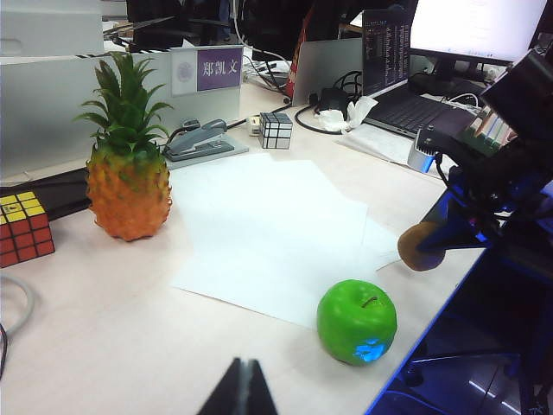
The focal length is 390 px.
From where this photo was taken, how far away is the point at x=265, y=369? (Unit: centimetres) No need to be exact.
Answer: Depth: 38 centimetres.
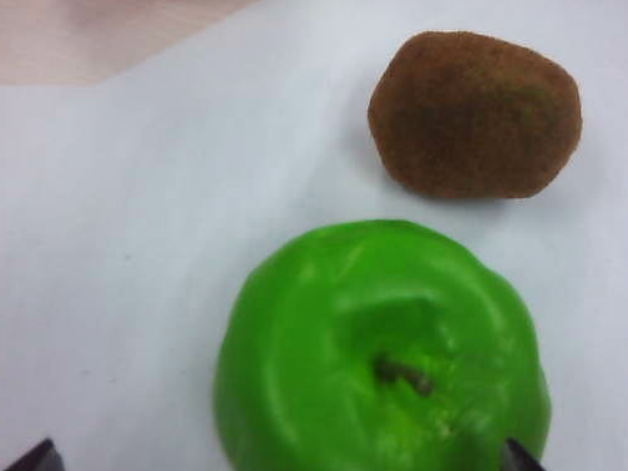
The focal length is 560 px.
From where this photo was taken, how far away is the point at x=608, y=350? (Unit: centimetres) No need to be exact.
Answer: Depth: 19 centimetres.
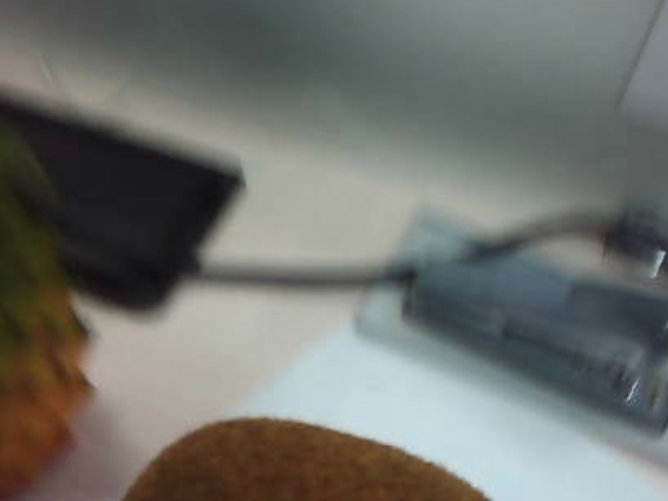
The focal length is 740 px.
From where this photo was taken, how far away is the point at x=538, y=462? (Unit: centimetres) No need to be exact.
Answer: Depth: 32 centimetres.
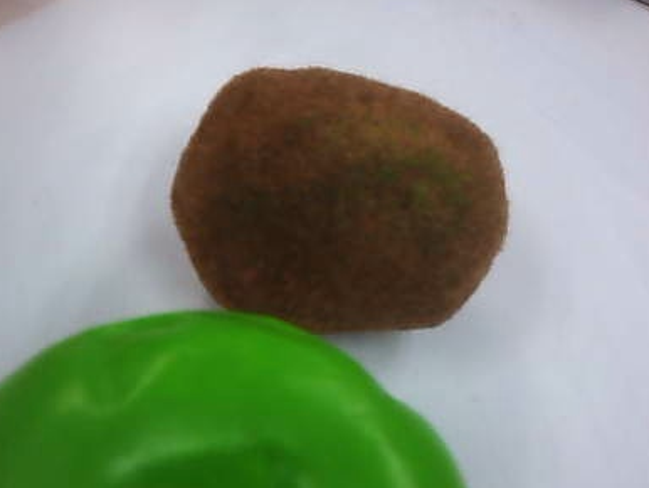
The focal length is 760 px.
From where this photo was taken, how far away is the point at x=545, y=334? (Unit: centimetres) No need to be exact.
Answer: Depth: 20 centimetres.
